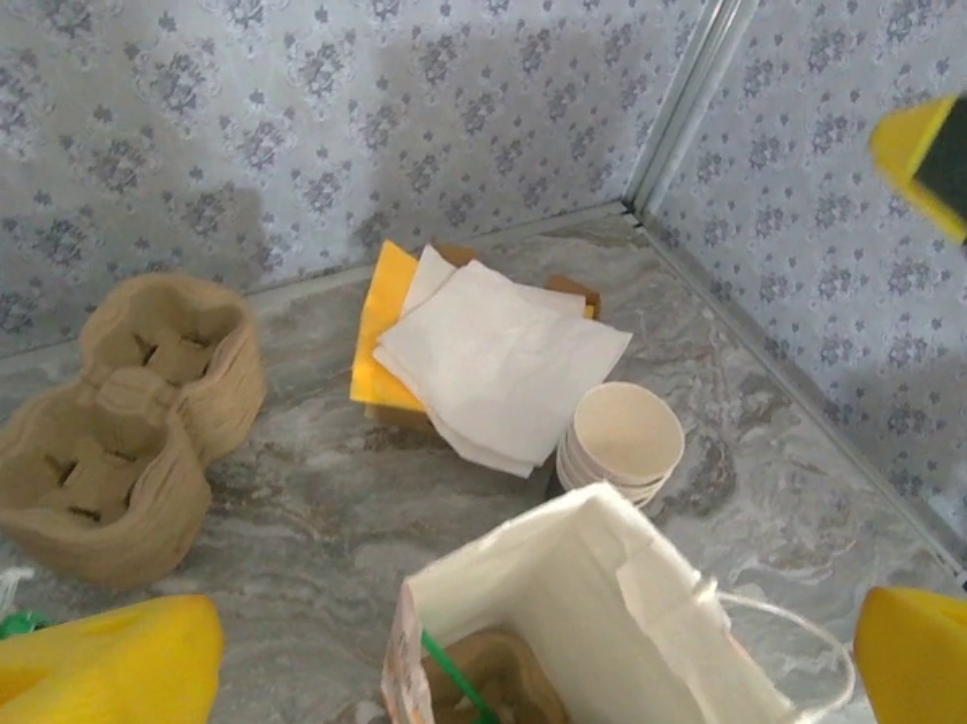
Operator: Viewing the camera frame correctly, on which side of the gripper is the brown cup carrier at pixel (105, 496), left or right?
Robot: left
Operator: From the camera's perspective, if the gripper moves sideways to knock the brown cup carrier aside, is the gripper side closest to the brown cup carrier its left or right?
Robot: left
